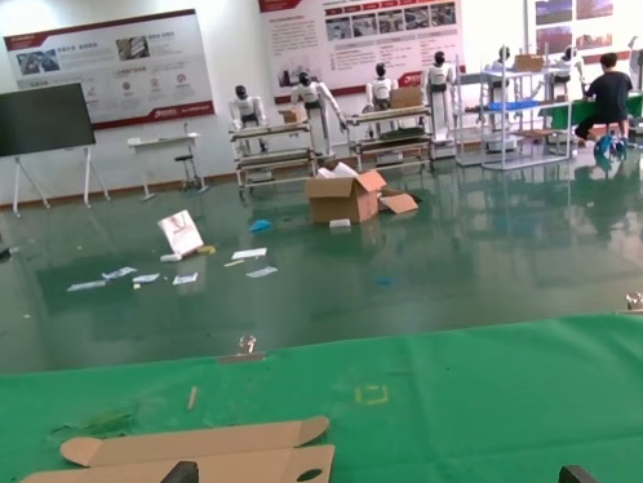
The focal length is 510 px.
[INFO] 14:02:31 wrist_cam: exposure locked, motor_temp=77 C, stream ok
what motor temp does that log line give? 77 C
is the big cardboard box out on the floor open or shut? open, flaps out
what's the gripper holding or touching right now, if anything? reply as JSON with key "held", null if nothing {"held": null}
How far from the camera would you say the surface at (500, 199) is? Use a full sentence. In camera coordinates, the surface at (500, 199) has a depth of 484 centimeters.
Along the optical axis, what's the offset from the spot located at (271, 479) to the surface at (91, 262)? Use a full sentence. Along the viewing axis, the surface at (91, 262) lies beyond the spot located at (271, 479) by 392 centimeters.
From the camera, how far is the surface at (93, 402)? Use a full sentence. The distance between the lens and the surface at (93, 402) is 69 centimeters.
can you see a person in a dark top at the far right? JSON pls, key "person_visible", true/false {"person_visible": true}
